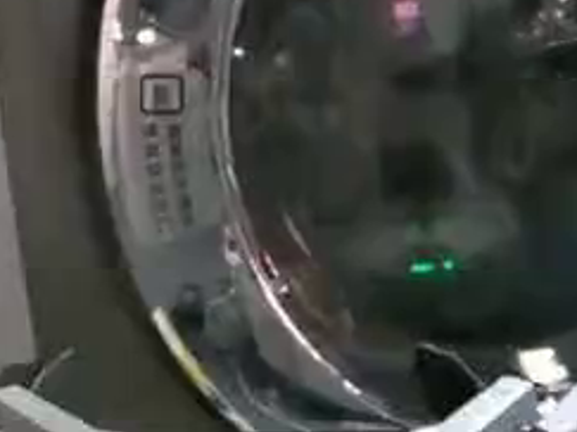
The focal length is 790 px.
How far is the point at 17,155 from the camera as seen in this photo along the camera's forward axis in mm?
504

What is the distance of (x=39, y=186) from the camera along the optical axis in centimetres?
50.3

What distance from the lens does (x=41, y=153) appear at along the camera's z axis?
49.4 cm

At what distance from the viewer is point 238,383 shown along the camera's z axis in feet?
1.471

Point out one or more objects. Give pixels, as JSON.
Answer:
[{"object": "door", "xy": [525, 93]}]

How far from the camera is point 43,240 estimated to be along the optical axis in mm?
512

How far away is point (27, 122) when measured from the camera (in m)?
0.493

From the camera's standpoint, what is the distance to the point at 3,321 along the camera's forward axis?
1.370 meters
